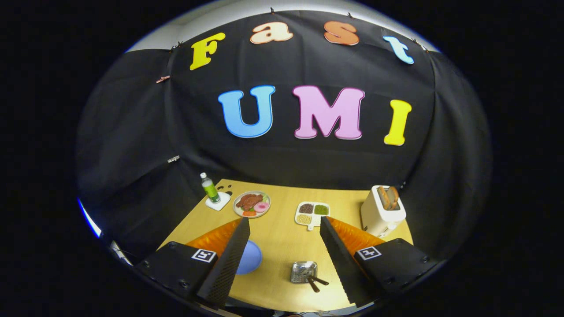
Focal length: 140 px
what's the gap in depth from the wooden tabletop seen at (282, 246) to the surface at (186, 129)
33.8 cm.
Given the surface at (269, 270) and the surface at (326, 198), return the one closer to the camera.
The surface at (269, 270).
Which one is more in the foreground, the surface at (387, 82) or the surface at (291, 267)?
The surface at (291, 267).
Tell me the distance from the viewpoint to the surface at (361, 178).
77.5 cm.
